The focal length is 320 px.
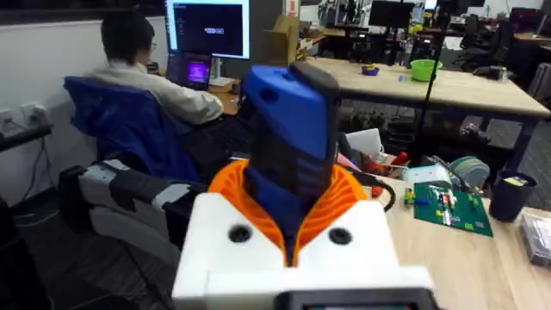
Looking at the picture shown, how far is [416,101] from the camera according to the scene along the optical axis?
2088mm

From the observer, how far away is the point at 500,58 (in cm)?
568.6

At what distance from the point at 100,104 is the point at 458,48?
7.13 metres

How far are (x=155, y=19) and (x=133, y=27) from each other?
150.7cm

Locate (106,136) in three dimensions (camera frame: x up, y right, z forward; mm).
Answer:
(66, -814, 1482)

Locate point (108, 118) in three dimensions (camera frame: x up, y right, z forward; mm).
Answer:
(146, -773, 1428)

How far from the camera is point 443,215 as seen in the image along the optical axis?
735 millimetres

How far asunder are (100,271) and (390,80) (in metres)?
2.31

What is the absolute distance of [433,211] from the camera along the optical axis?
0.75m

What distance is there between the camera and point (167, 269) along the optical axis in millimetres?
1707

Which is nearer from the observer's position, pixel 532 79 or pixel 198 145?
pixel 198 145

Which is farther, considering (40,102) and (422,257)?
(40,102)

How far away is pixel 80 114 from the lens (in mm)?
1505

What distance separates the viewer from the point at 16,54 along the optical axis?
189.2cm

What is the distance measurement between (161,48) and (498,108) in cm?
266.3

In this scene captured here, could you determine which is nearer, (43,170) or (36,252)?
(36,252)

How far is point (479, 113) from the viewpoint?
2.01 metres

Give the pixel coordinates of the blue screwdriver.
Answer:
(288, 129)
